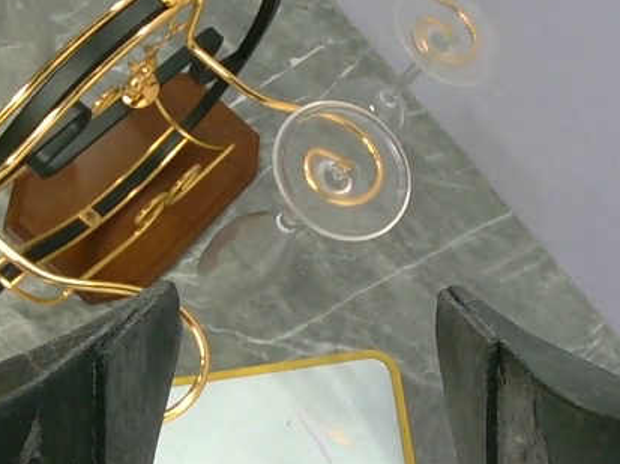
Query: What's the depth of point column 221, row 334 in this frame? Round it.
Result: 51 cm.
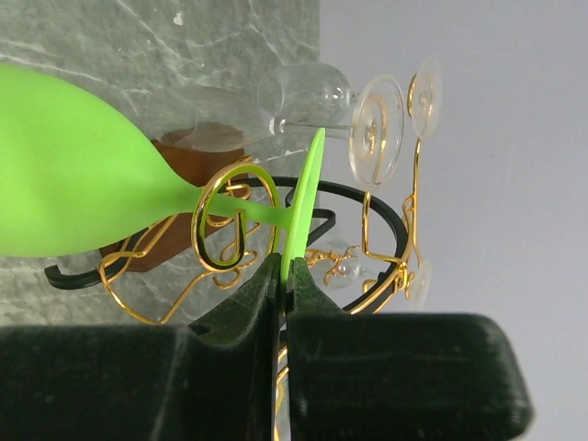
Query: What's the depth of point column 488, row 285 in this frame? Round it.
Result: 54 cm.
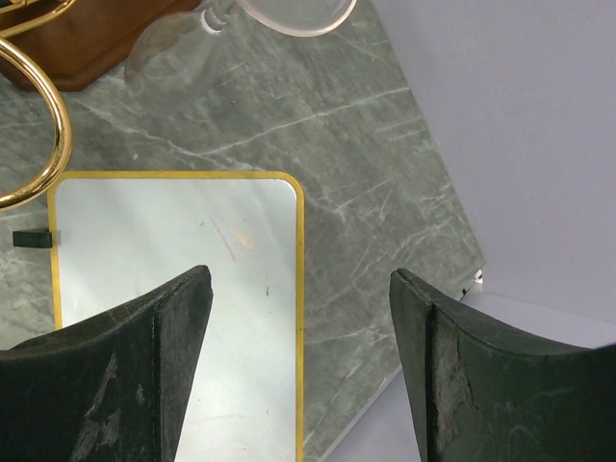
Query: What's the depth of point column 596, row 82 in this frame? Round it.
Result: 36 cm.
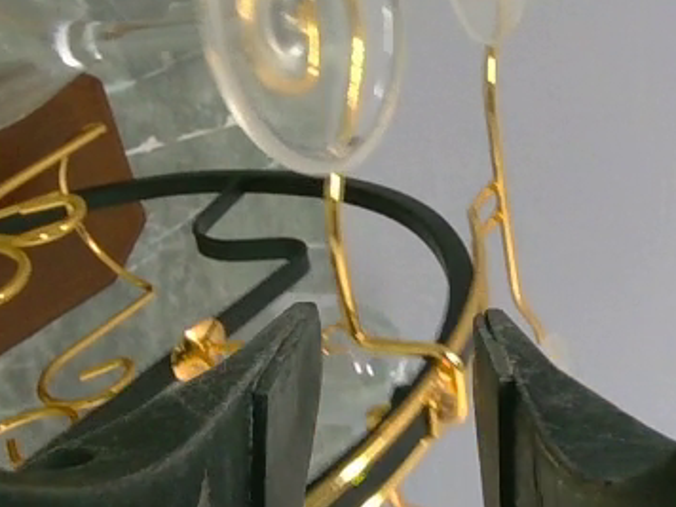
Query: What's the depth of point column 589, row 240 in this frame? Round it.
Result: 50 cm.
